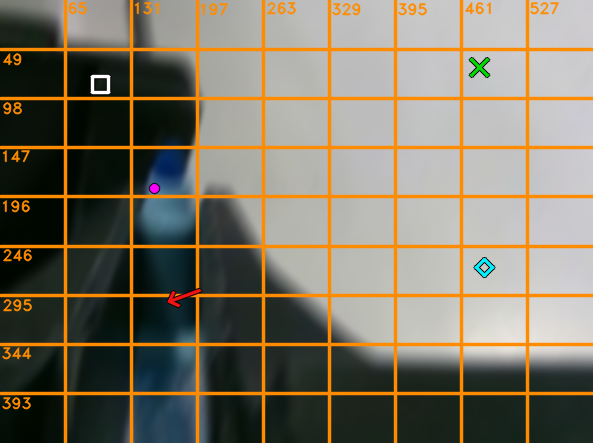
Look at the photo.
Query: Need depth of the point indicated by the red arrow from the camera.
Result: 5.5in.
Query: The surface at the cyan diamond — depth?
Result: 18.5in.
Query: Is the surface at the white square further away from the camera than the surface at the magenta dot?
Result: Yes.
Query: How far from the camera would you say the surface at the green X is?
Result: 21.8in.
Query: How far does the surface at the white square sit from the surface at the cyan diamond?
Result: 13.4in.
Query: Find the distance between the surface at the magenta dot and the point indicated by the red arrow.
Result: 0.7in.
